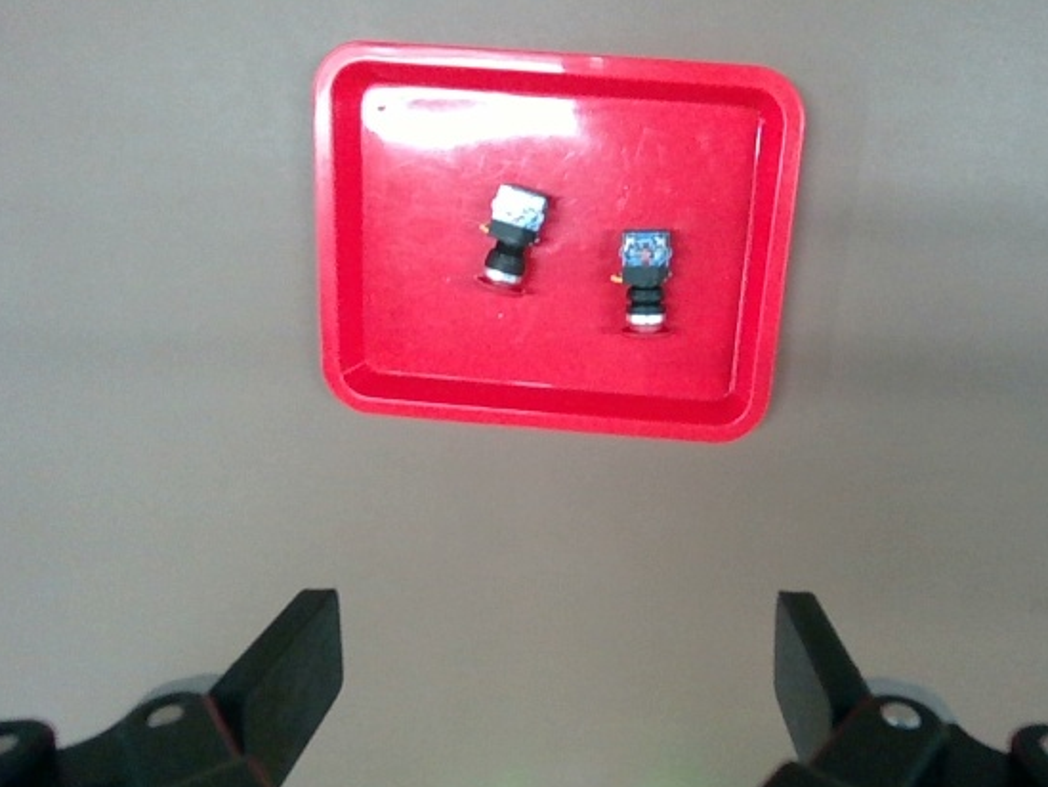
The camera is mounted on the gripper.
Tell me how wide the red tray is. Measure in inches. No need to be exact.
13in.
